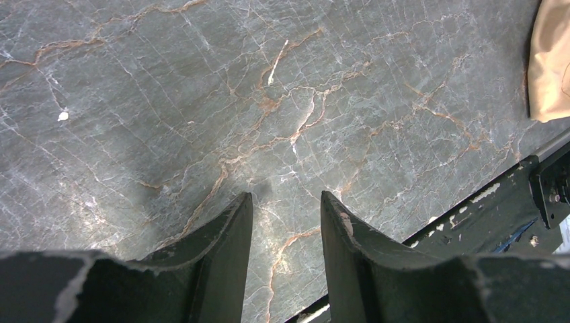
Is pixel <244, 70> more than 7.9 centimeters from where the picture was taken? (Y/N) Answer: Y
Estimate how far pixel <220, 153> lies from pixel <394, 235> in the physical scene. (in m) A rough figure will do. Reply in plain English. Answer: Going straight from pixel <394, 235> to pixel <220, 153> covers 0.15 meters.
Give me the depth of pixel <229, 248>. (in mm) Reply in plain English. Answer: The z-distance from the camera to pixel <229, 248> is 89 millimeters.
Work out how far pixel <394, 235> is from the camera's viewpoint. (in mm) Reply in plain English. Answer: Pixel <394, 235> is at a depth of 228 millimeters.
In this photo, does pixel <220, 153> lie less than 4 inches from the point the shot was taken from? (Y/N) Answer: N
